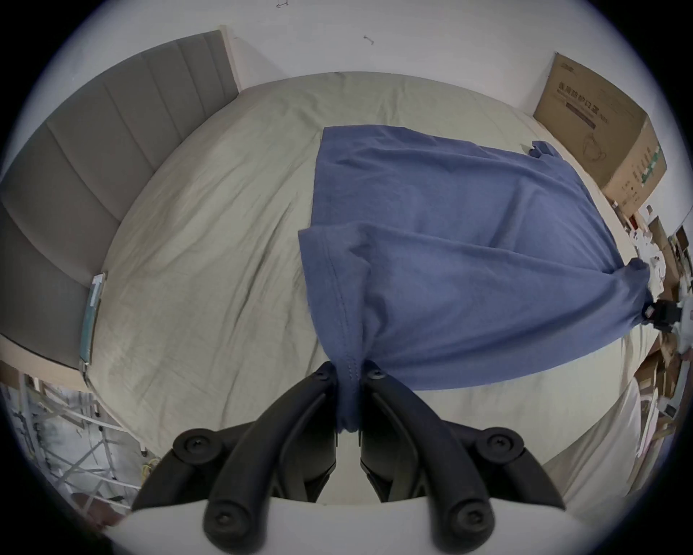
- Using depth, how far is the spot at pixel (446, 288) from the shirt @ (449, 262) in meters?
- Approx. 0.025 m
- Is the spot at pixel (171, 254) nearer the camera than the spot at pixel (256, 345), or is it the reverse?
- The spot at pixel (256, 345)
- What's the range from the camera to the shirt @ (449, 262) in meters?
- Approx. 0.165 m
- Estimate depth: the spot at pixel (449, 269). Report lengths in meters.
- Approx. 0.163 m
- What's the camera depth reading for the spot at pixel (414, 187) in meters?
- Approx. 0.208 m
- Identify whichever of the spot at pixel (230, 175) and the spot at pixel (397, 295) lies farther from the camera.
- The spot at pixel (230, 175)
